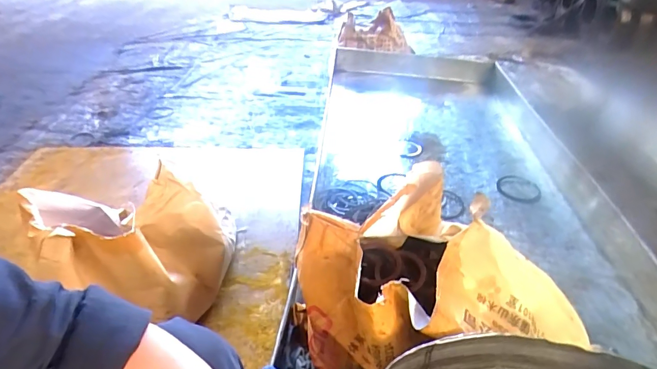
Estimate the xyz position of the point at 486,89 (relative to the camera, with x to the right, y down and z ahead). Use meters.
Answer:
(0.621, -0.373, 1.570)

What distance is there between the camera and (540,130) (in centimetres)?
126.3

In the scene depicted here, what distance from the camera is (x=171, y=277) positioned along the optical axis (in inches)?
32.82

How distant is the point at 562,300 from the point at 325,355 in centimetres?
39.5

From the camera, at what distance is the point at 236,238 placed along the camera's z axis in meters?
1.119

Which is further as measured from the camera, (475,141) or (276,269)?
(475,141)

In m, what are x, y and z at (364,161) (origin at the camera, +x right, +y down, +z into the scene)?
(0.142, -0.091, 1.562)

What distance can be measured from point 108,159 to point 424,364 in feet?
4.467

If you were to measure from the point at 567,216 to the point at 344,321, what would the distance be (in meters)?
0.723

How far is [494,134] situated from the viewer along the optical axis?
1.339 metres

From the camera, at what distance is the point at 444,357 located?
0.501m

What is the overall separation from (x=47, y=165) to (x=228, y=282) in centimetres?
91.1

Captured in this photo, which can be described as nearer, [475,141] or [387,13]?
[475,141]

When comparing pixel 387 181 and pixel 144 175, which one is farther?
pixel 144 175

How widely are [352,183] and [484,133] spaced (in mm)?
547

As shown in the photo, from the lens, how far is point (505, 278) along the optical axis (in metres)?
0.576

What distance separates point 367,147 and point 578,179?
0.733m

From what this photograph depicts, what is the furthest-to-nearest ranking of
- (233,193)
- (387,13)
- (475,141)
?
(387,13)
(233,193)
(475,141)

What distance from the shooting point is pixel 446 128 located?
1362 mm

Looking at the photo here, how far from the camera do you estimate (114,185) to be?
1.348 meters

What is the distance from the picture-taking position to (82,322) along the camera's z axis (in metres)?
0.282

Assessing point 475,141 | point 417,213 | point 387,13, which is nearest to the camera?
point 417,213

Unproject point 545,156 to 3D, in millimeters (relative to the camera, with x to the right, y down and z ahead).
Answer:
(646, -84, 1189)
